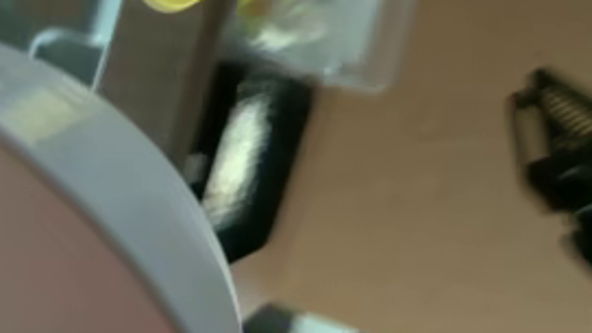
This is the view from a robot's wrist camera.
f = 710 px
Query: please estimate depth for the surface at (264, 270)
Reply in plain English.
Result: From where the picture was taken, the surface at (264, 270) is about 107.0 centimeters away.
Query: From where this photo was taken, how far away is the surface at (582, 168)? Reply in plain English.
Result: Along the camera's viewing axis, the surface at (582, 168) is 50.9 centimeters out.
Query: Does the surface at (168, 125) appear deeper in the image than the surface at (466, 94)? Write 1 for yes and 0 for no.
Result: 0
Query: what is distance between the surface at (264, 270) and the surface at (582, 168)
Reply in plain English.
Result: Taking depth into account, the surface at (264, 270) and the surface at (582, 168) are 63.3 centimeters apart.
